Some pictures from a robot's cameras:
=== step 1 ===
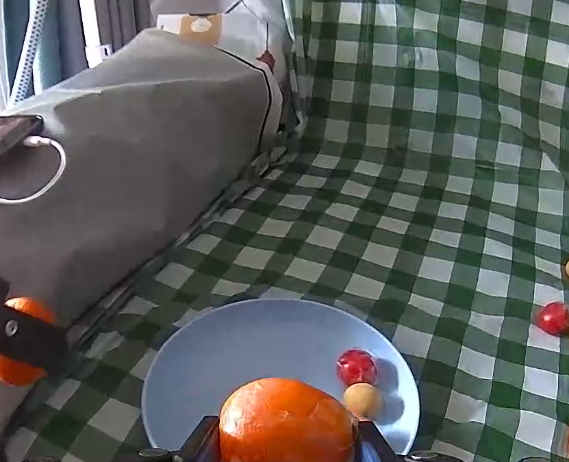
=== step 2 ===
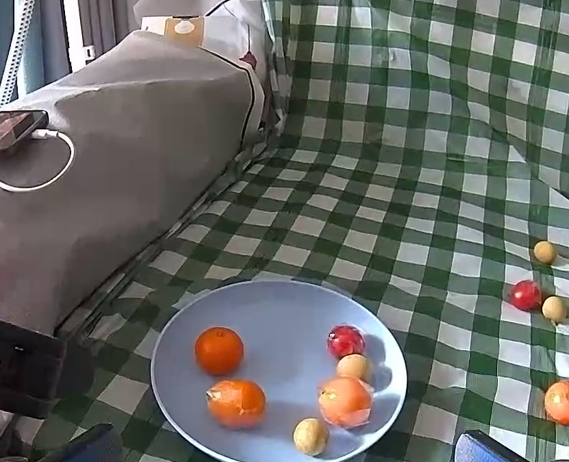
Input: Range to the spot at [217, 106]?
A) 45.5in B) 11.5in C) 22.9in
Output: C)
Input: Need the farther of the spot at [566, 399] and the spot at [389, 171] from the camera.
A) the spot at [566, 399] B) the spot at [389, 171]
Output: B)
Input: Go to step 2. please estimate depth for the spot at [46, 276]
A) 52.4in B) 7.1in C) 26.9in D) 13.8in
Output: D)
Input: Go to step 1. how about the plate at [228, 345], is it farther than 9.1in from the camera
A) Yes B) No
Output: A)
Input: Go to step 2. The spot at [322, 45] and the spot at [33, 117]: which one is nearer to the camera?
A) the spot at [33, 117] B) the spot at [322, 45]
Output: A)
